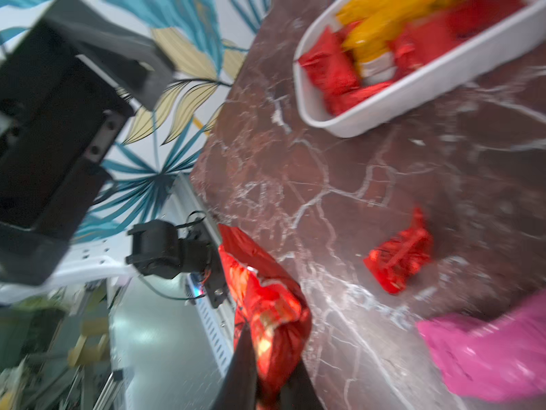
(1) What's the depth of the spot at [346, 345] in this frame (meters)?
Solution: 0.272m
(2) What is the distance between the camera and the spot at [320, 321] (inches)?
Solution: 11.8in
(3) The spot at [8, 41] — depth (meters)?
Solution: 0.399m
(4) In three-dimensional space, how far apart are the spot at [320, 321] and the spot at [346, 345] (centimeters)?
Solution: 3.8cm
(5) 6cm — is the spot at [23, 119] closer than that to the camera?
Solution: no
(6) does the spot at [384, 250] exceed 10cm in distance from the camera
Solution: yes
